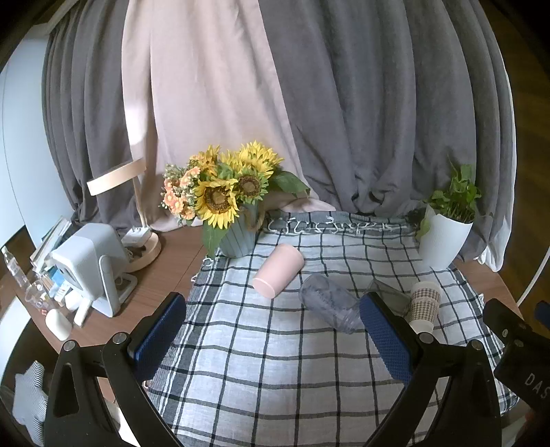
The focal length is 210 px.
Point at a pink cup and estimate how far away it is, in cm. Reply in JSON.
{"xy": [279, 270], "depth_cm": 41.3}
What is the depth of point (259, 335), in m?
0.35
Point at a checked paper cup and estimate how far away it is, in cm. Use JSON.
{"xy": [425, 305], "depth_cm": 29.3}
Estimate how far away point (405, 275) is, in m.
0.43
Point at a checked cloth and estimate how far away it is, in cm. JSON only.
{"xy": [275, 361], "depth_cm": 30.4}
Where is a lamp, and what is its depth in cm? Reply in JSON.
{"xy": [118, 176], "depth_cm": 38.4}
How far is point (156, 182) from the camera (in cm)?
65.4
